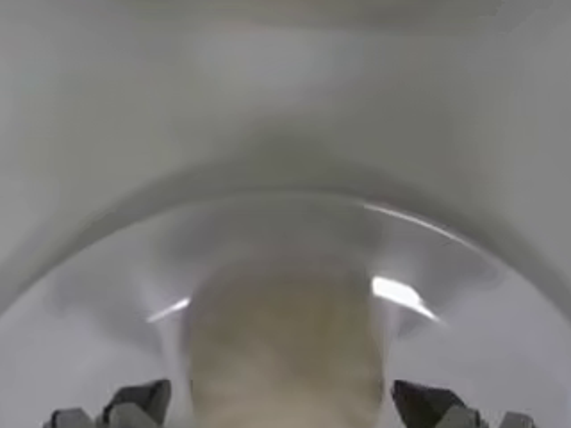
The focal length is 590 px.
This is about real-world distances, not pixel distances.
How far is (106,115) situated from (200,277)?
8.3 cm

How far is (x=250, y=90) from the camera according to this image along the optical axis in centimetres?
26.0

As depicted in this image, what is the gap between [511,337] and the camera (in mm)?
245

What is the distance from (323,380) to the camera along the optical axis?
0.249 metres

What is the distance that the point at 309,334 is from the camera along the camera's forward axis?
0.787 feet

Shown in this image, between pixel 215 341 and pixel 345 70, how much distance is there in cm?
13.3

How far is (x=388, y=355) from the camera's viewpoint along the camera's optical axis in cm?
24.5

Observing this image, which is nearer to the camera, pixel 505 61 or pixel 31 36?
pixel 31 36

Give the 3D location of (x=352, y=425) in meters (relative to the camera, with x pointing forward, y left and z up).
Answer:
(0.255, -0.029, -0.094)

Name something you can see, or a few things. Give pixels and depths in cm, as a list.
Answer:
- bun (277, 343): 23.8 cm

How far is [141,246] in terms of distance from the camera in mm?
218

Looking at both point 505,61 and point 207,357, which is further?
point 505,61

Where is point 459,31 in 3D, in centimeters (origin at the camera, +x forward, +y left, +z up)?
(27.9, -8.0, 8.4)

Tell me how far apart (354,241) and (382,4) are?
0.113 m

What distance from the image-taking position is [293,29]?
0.874 ft

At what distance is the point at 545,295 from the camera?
0.269 metres

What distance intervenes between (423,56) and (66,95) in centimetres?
16.0
